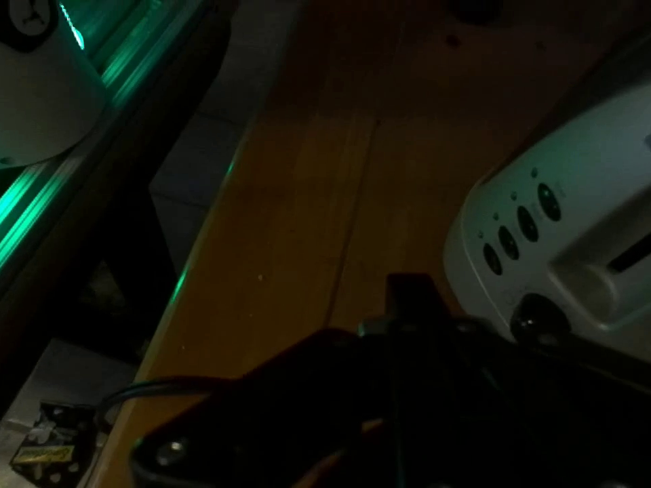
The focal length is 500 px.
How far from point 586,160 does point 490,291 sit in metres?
0.081

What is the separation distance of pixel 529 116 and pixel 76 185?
0.359 meters

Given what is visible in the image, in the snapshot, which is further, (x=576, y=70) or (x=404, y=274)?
(x=576, y=70)

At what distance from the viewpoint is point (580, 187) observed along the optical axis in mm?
182

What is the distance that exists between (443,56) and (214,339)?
27.6 centimetres

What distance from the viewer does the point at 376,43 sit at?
0.383 metres

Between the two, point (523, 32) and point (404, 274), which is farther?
point (523, 32)

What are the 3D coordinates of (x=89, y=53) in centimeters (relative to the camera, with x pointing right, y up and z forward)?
(-22.1, 17.8, 46.6)

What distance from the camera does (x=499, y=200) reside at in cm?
22.5

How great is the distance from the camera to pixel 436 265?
11.44 inches

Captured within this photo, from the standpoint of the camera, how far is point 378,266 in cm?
28.6

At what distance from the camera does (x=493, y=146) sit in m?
0.344

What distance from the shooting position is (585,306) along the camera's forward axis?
19.9 centimetres

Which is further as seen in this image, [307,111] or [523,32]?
[523,32]

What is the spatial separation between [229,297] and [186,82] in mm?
356

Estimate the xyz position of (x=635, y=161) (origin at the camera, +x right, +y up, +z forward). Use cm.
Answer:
(10.1, 2.7, 16.4)

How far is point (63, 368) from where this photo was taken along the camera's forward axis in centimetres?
101.1

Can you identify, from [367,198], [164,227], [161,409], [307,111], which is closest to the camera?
[161,409]

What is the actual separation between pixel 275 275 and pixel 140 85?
284 millimetres

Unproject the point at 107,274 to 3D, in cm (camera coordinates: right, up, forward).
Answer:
(-26.1, -3.6, 59.4)

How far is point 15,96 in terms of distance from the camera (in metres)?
0.354

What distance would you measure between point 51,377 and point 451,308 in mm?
983

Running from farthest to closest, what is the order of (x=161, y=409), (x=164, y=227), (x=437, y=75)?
(x=164, y=227), (x=437, y=75), (x=161, y=409)
